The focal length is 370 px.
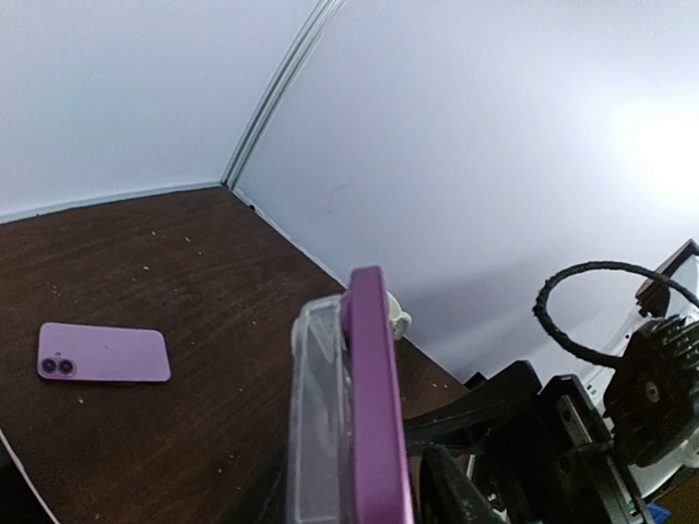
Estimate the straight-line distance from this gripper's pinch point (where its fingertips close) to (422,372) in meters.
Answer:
0.569

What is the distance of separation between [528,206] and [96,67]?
2.370ft

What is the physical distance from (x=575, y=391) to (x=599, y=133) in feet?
1.902

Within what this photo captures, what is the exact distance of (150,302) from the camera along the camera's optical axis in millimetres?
410

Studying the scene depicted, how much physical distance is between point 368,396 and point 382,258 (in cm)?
66.9

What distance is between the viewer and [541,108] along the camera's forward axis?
557 millimetres

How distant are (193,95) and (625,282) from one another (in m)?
0.851

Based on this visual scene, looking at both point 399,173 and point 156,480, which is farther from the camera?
point 399,173

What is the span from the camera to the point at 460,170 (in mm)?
641

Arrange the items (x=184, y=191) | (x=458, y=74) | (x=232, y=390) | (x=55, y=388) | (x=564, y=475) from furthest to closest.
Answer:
(x=184, y=191) → (x=458, y=74) → (x=232, y=390) → (x=55, y=388) → (x=564, y=475)

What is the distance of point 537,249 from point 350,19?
59.2 cm

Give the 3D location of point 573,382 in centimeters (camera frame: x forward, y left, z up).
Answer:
(15.6, -10.6, -5.4)

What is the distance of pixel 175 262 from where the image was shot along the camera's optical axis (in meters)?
0.492

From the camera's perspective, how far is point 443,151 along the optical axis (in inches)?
25.32

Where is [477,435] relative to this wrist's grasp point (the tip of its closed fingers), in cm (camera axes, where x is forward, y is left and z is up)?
(8.0, -6.1, -3.1)

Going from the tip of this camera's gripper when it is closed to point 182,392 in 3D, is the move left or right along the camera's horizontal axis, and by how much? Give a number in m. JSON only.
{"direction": "left", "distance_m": 0.190}

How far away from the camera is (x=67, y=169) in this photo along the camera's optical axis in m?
0.411

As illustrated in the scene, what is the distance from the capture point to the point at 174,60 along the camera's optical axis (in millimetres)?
458

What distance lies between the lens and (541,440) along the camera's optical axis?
0.514ft

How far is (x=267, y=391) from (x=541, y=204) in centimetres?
54.5

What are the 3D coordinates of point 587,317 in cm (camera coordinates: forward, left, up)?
(60.8, -43.5, -8.3)

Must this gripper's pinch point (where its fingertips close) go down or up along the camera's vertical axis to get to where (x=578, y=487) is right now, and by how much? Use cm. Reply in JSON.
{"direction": "down", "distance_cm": 4.0}

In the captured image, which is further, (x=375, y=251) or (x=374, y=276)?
(x=375, y=251)

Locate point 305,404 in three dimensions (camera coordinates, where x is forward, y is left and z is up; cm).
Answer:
(8.4, 1.3, -3.1)

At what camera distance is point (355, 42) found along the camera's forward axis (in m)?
0.644

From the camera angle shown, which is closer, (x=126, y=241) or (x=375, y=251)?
(x=126, y=241)

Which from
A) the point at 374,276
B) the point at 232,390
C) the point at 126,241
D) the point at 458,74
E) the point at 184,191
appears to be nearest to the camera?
the point at 374,276
